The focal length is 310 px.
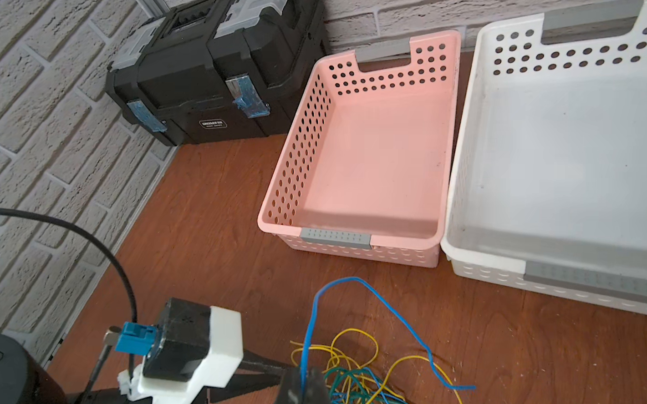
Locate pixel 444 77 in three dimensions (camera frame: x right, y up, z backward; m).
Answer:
(0.172, 0.167, -0.460)

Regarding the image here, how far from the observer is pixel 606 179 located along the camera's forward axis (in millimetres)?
338

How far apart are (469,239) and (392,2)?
0.38m

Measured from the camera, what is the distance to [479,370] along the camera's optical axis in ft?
0.96

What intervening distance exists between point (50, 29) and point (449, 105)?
68.4 centimetres

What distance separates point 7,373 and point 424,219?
0.37 meters

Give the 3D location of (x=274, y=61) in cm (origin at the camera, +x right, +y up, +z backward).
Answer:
(-7.1, 18.5, -43.5)

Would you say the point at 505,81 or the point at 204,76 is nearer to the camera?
the point at 505,81

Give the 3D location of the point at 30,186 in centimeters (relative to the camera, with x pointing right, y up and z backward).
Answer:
(-51.8, 2.5, -50.9)

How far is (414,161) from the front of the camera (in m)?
0.43

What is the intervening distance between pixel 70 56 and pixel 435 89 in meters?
0.65

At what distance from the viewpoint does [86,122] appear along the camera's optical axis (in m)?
0.58

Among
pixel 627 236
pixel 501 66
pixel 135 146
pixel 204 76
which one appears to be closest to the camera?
pixel 627 236

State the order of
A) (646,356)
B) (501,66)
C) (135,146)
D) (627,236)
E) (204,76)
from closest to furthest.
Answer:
1. (646,356)
2. (627,236)
3. (501,66)
4. (204,76)
5. (135,146)

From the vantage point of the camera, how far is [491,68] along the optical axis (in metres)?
0.42

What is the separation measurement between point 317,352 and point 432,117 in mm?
337

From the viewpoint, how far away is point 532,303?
0.31 meters

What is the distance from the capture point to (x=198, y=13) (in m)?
0.54

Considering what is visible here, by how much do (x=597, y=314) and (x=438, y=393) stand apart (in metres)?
0.16

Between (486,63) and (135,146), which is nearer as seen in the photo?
(486,63)

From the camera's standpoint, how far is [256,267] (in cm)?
43.2

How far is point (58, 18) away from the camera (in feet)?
1.74

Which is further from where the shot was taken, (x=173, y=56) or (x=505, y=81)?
(x=173, y=56)
